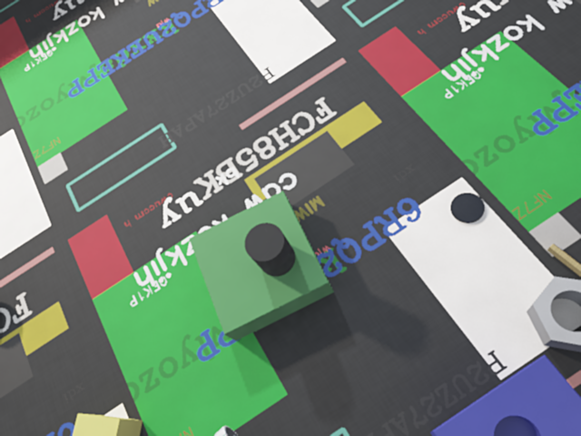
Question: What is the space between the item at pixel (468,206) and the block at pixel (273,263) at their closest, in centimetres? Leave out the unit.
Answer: 9.9

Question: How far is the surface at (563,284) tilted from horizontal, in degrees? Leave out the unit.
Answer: 0

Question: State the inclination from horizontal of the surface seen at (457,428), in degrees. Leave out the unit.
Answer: 0

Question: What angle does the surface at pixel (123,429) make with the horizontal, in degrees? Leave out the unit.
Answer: 90

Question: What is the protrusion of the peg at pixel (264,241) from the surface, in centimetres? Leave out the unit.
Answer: 3.4

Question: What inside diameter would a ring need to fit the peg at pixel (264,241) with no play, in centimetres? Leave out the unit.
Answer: 2.6

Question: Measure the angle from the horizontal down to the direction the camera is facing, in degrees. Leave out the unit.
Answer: 64

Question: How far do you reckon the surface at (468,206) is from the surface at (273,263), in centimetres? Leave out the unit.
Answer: 14.5

